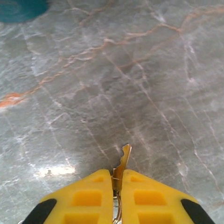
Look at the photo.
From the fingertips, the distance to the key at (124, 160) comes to 1.0 cm.
